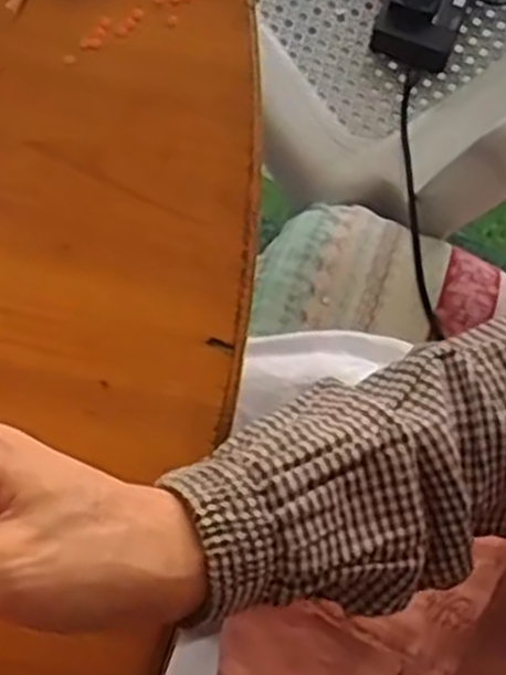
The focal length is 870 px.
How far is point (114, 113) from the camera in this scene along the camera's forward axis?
391 mm

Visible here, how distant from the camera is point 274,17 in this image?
2.530 ft

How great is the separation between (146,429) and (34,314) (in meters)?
0.071

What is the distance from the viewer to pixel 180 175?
386mm

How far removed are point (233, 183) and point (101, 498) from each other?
6.49 inches

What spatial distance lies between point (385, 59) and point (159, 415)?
20.49 inches

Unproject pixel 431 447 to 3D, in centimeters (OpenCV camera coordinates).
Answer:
(6.5, 4.0, 31.9)

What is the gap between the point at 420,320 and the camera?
63.8 cm

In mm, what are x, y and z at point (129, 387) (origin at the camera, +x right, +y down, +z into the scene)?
(-53, 21, 376)

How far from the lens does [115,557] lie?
0.888 ft

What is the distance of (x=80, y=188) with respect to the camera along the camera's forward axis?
0.388 metres

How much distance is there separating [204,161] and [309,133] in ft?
1.238

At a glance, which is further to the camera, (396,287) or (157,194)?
(396,287)

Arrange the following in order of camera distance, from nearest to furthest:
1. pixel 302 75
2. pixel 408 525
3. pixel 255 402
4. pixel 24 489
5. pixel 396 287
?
1. pixel 24 489
2. pixel 408 525
3. pixel 255 402
4. pixel 396 287
5. pixel 302 75

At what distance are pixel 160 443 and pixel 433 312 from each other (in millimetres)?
333

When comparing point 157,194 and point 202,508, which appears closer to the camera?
point 202,508

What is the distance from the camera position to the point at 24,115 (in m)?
0.392

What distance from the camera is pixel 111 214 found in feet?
1.270

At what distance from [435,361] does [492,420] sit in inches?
1.31

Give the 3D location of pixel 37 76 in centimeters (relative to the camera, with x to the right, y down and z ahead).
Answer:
(-9.9, -12.0, 39.5)

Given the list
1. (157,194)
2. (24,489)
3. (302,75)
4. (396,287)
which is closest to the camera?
(24,489)

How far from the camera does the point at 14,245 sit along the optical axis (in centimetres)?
38.7

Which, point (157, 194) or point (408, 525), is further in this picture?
point (157, 194)
